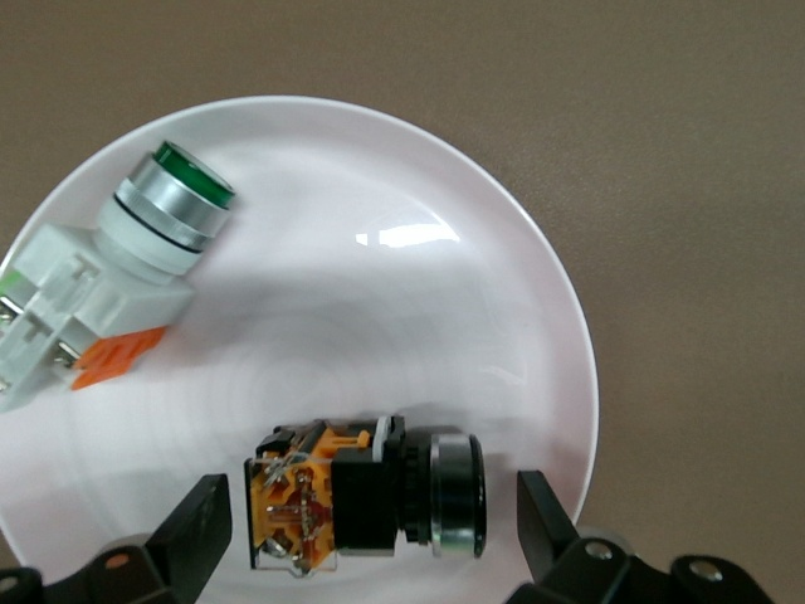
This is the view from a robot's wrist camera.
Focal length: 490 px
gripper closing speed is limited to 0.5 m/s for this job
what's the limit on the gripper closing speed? 0.5 m/s
What left-right and up-down translation of the end effector aligns it with the green-and-white component at [106, 303], leaving depth alone? Reply in plain English. The planar move that aligns the end effector with the green-and-white component at [106, 303] is 6.6cm to the left and 6.4cm up.
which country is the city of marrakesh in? marrakesh is in morocco.
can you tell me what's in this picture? two push-button switch parts, one pale with a green cap and one mostly black and orange, sit on a white plate on a brown surface, with two black gripper fingers reaching in from the bottom.
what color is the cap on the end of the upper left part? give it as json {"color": "green"}
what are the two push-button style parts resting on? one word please plate
Need depth of the green-and-white component at [106, 303] from the camera. Reply in plain English. The green-and-white component at [106, 303] appears at a camera distance of 12.3cm.
